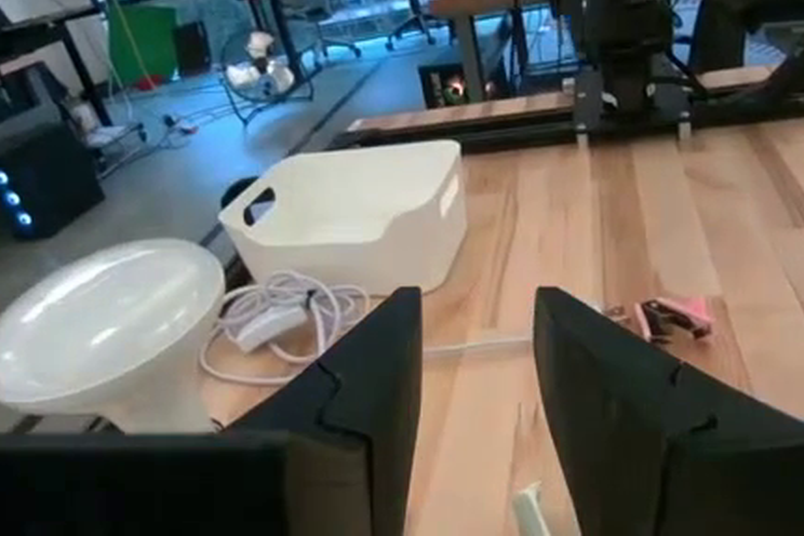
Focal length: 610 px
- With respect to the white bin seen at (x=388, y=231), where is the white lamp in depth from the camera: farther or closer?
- Closer.
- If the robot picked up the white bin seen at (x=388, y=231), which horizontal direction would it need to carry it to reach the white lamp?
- Left.
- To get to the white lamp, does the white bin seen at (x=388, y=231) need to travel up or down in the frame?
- Down.
